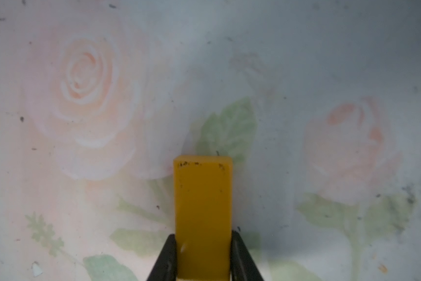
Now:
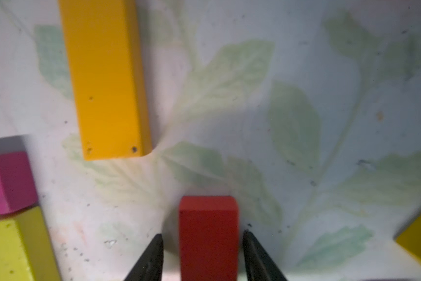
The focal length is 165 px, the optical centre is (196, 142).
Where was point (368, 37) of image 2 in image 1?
[343, 208]
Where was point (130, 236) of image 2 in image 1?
out of view
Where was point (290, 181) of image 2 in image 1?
out of view
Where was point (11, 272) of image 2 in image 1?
out of view
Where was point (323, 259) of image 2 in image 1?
out of view
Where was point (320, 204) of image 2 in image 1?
out of view
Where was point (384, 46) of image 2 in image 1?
[363, 211]
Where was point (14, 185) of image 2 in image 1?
out of view
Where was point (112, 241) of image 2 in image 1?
out of view
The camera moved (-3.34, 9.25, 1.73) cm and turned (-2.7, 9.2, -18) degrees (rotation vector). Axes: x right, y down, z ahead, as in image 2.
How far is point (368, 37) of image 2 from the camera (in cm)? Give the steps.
In image 1: (343, 208)
Lens distortion: small, but non-square pixels can throw off triangulation
Depth by eye ≈ 7.8 cm
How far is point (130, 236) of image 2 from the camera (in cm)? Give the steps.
In image 1: out of view, so can't triangulate
Depth by eye ≈ 9.8 cm
